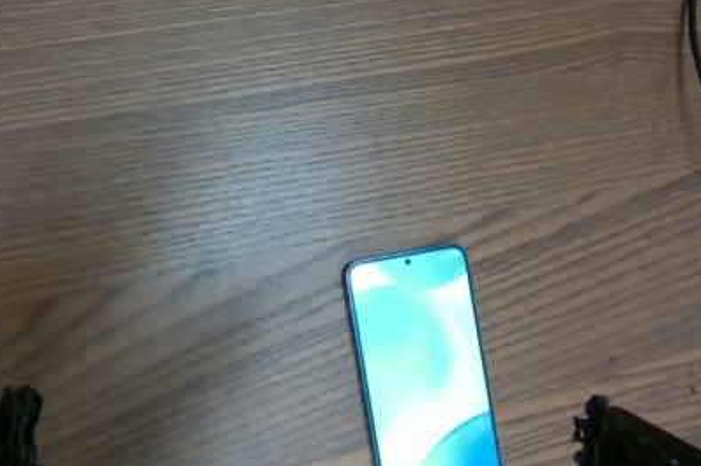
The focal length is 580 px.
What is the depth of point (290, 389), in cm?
31.5
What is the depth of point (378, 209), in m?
0.332
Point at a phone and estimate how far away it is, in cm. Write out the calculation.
Position in the image: (437, 445)
Opposite edges: (366, 399), (486, 379)
Apparent size = √((486 - 366)² + (399 - 379)²) = 122 px
Real size ≈ 7.2 cm
Depth = focal length × real size / apparent size = 580 × 7.2 / 122 = 34.2 cm
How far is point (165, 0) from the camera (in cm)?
31.0
